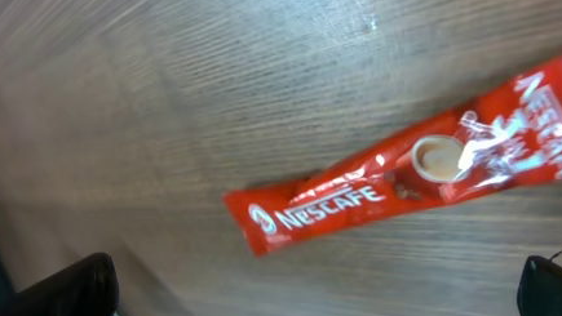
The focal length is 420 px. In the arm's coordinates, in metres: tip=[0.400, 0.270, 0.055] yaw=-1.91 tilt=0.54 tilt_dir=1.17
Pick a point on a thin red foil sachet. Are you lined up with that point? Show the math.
Thin red foil sachet: at (561, 127)
Spot straight below the gripper: (408, 167)
Offset right in the image ≈ 0.041 m
Offset up in the image ≈ 0.023 m
Image right, in the arm's axes = (cos(yaw), sin(yaw)) = (cos(-1.91), sin(-1.91)) = (-0.333, -0.943)
Image up, in the arm's axes = (-sin(yaw), cos(yaw)) = (0.943, -0.333)
Move = offset right × image right + offset up × image up = 0.041 × (-0.333, -0.943) + 0.023 × (0.943, -0.333) = (0.008, -0.046) m
New position = tip + move = (0.400, 0.270) + (0.008, -0.046) = (0.408, 0.224) m
Distance to move = √(0.008² + (-0.046)²) = 0.047 m
Lined up (within 0.02 m)? 0.047 ≥ 0.02, so no
